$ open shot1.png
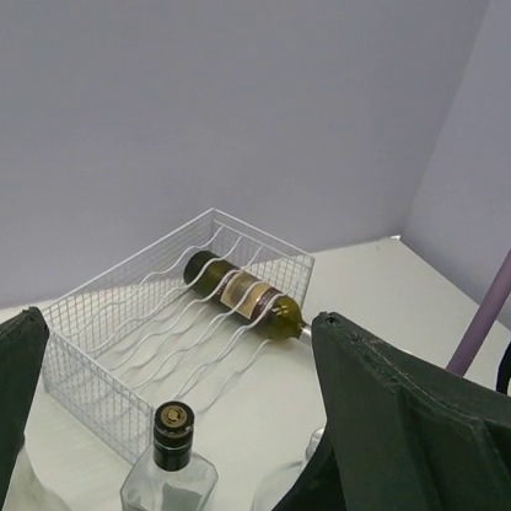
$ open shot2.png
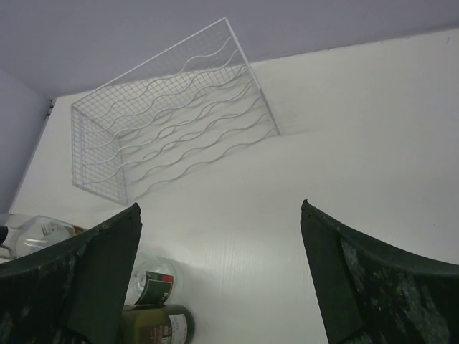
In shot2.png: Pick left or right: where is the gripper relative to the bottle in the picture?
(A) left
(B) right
B
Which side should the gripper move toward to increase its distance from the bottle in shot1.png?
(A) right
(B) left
A
